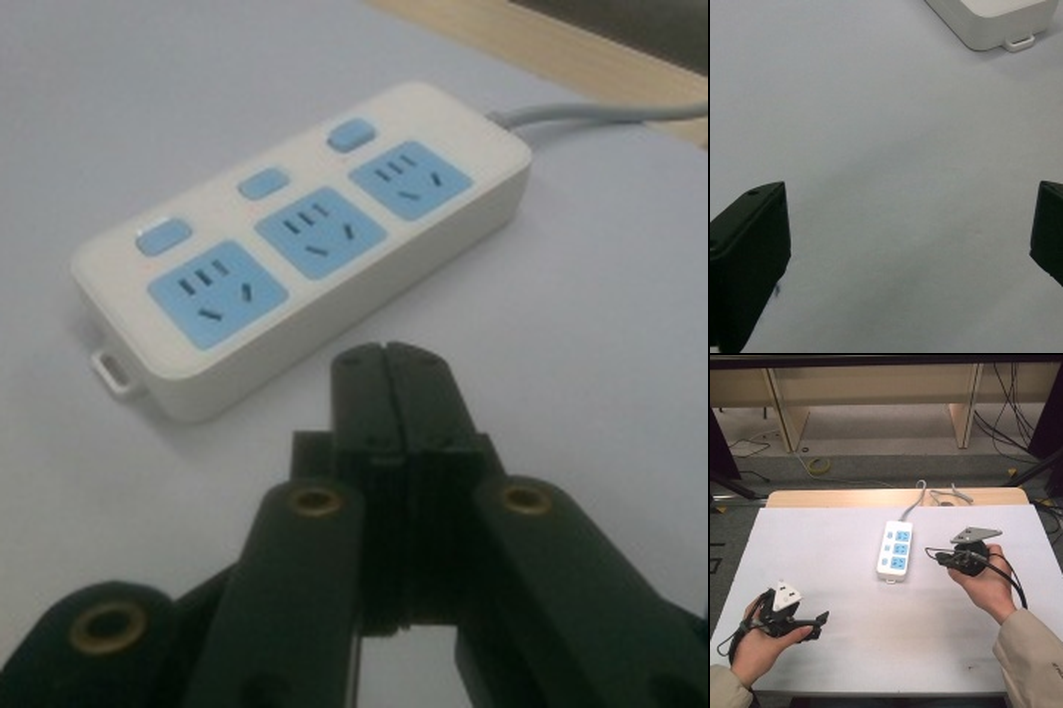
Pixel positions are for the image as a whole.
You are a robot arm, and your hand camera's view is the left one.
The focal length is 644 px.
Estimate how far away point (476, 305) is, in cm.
23.8
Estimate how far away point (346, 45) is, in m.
0.346
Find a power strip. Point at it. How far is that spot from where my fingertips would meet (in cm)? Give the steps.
Where the fingertips would meet: pixel (377, 391), depth: about 11.2 cm
Power strip: pixel (299, 272), depth: about 20.9 cm
Ahead = object depth - fingertip depth = 20.9 - 11.2 = 9.7 cm
Right of the fingertips: about -1.8 cm
Down from the fingertips: about -3.3 cm
Distance = sqrt(ahead^2 + right^2 + down^2) = sqrt(9.7^2 + (-1.8)^2 + (-3.3)^2) = 10.4 cm
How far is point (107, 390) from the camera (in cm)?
21.8
